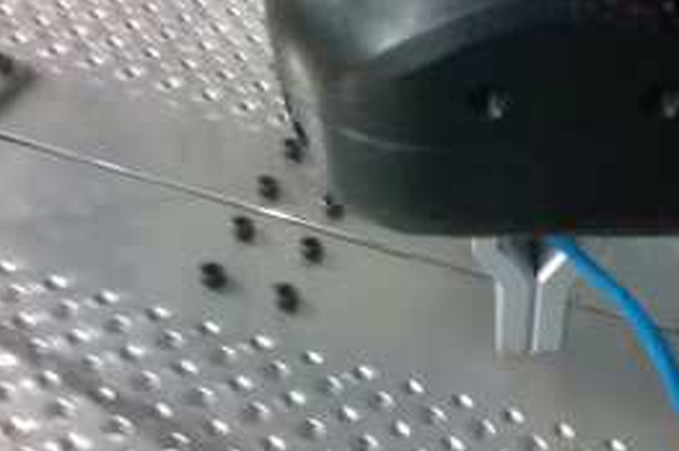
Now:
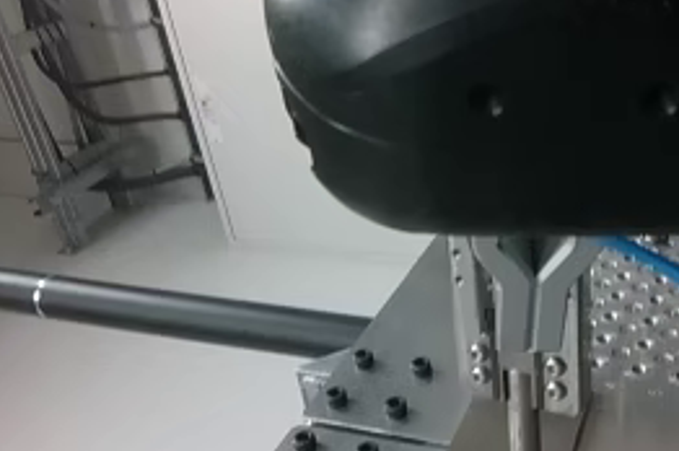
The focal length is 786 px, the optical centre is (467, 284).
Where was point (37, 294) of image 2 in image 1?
out of view
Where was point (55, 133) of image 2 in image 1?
out of view
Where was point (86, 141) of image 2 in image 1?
out of view
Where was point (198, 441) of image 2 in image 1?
out of view
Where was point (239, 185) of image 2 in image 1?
out of view
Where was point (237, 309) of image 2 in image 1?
out of view
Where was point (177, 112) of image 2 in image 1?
out of view
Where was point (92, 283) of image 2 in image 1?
out of view
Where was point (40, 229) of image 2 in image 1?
out of view
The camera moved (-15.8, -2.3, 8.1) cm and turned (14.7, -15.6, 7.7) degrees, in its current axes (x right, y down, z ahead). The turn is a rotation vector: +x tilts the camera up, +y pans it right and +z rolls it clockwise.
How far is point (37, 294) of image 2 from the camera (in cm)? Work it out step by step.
Same point in image 1: out of view, so can't triangulate
Depth by eye ≈ 53.1 cm
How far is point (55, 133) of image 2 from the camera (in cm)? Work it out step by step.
Same point in image 1: out of view, so can't triangulate
Depth by eye ≈ 201.8 cm
